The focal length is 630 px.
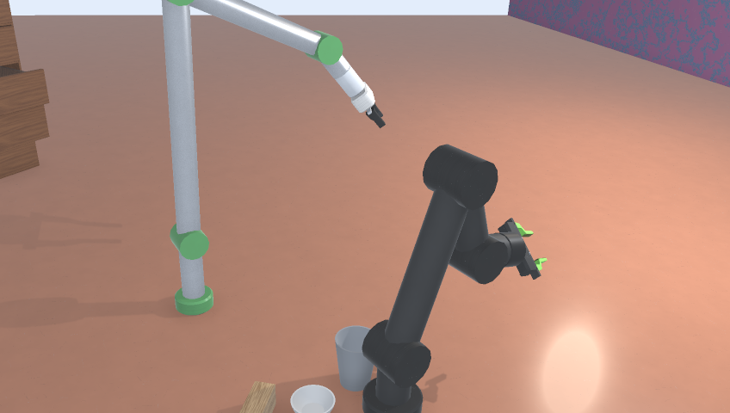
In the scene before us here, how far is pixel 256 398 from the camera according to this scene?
1.126 m

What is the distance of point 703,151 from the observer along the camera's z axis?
2625 millimetres

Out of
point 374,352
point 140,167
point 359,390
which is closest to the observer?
point 374,352

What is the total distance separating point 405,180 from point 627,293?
855 mm

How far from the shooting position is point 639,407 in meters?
1.218

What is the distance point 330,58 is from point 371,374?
0.690 metres

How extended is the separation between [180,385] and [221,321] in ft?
0.700

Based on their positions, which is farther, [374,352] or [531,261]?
[531,261]

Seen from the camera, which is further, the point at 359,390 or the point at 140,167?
the point at 140,167

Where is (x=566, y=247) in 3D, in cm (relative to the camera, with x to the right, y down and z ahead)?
(57.1, 11.6, 179.9)

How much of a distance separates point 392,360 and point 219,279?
2.095 feet

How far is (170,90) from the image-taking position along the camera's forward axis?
1229mm

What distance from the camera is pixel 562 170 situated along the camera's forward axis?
7.695 feet

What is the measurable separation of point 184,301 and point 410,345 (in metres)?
0.579

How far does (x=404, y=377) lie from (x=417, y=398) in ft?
0.305

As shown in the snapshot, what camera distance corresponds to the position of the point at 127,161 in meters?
2.238

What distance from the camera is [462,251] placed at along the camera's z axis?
112.4cm

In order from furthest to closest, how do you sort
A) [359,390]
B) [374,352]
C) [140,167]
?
1. [140,167]
2. [359,390]
3. [374,352]

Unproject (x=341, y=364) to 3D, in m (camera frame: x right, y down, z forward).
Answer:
(-0.045, 0.300, 1.202)

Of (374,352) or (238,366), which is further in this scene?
(238,366)

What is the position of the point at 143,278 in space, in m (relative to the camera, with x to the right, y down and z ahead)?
(-0.544, 0.176, 1.553)

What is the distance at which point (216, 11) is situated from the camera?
121.7 centimetres

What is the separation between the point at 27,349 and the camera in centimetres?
129.1
